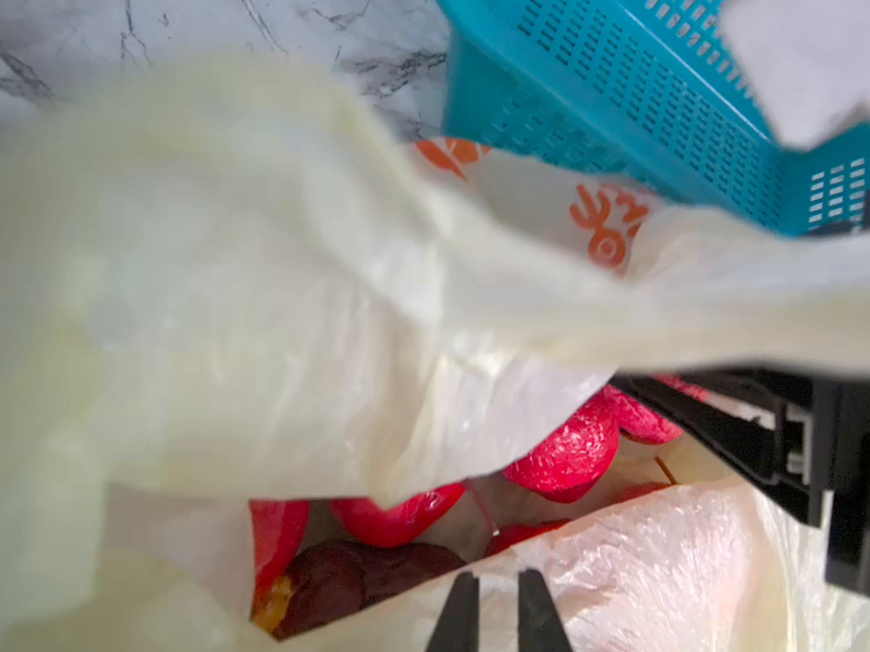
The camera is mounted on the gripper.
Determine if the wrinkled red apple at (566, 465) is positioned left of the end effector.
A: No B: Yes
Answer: A
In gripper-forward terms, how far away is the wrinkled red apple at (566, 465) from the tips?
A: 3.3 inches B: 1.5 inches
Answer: A
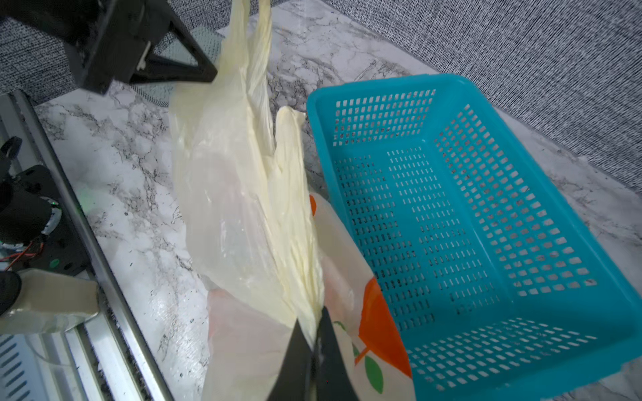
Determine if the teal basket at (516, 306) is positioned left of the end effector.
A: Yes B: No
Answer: B
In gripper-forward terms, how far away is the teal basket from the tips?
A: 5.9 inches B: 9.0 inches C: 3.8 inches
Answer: A
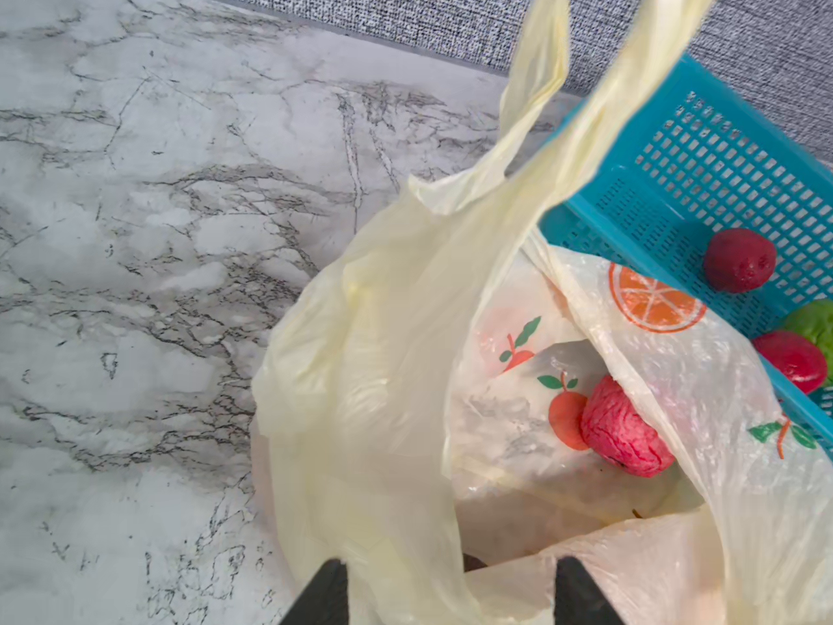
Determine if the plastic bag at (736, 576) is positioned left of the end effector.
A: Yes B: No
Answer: B
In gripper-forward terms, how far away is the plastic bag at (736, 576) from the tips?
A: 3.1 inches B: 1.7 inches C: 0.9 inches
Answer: A
